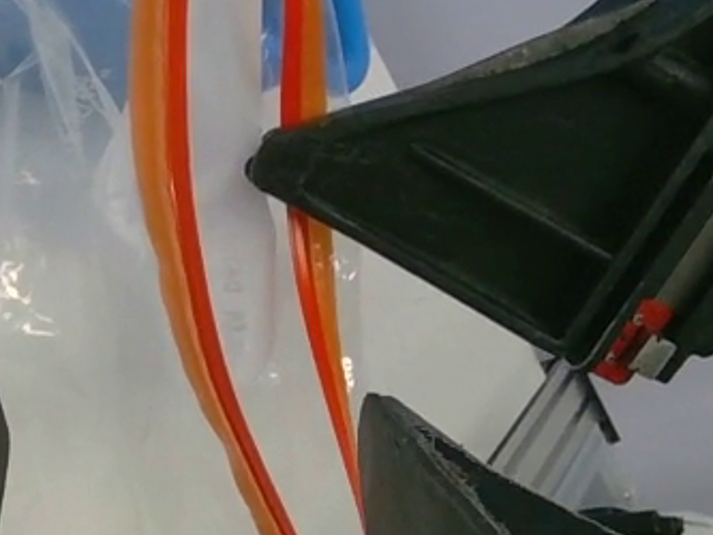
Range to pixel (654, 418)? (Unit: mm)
887mm or so.
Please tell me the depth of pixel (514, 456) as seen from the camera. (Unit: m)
The camera is 0.751m from pixel (514, 456).
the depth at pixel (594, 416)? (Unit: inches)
The camera is 34.7in from pixel (594, 416).
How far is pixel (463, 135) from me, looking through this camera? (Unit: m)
Somewhere near 0.208m.
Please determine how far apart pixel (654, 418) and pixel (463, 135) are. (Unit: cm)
Around 74.0cm, point to point.
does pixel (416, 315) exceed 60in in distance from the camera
no
